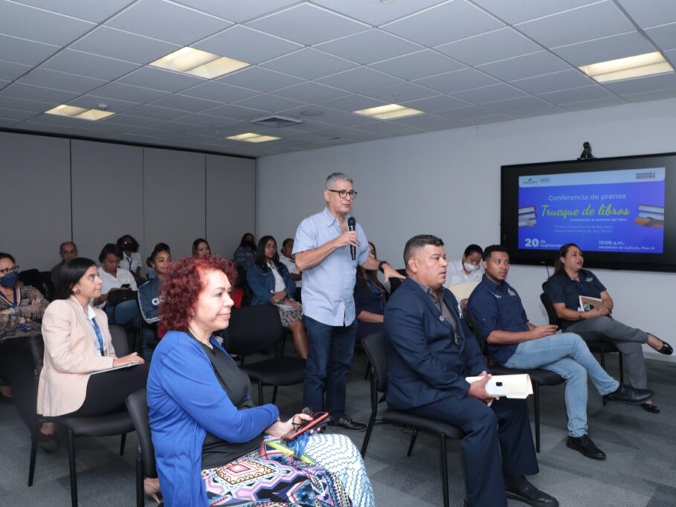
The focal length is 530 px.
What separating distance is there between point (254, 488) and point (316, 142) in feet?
23.4

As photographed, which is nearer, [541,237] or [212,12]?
[212,12]

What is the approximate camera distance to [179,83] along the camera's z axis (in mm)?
4975

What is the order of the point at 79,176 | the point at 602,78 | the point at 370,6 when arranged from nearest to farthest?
the point at 370,6
the point at 602,78
the point at 79,176

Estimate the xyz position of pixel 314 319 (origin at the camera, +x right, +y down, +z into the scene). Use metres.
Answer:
(-0.16, 0.44, 3.52)

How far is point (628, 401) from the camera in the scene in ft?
12.6

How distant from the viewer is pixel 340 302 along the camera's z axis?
3.56 metres

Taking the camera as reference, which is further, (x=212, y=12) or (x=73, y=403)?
(x=212, y=12)

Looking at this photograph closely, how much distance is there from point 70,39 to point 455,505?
13.0 ft

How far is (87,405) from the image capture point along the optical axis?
2.67 m

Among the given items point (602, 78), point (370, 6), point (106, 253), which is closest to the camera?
point (370, 6)

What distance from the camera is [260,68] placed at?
4553mm

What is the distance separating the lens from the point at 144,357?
438cm

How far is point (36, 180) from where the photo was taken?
25.0ft

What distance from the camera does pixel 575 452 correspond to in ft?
11.1

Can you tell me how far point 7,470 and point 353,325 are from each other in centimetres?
231

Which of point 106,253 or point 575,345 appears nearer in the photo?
point 575,345

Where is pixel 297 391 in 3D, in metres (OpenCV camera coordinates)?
(-0.36, 1.23, 4.73)

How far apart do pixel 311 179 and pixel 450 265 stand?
139 inches

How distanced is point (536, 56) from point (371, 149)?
4.21 metres

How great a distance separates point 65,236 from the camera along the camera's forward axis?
790 cm

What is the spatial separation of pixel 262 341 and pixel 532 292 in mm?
4180

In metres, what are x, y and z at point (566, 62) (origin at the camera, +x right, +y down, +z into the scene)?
(1.91, -1.60, 4.46)
